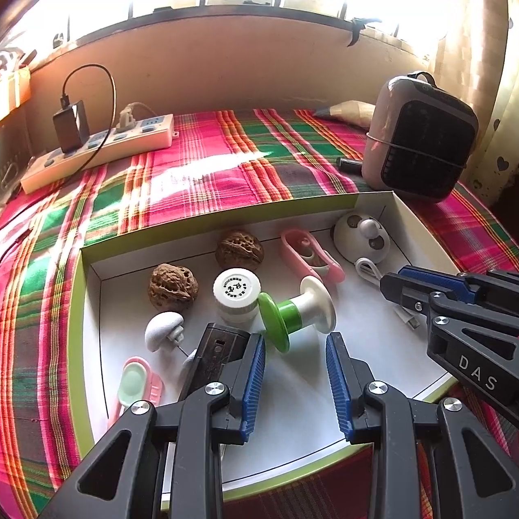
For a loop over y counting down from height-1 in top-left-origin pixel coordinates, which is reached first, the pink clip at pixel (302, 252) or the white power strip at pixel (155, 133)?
the pink clip
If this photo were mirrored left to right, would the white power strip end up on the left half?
no
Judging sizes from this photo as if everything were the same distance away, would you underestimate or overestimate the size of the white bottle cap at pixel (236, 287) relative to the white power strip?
overestimate
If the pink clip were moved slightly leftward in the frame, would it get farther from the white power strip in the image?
no
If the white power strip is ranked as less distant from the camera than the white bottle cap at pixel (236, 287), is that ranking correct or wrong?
wrong
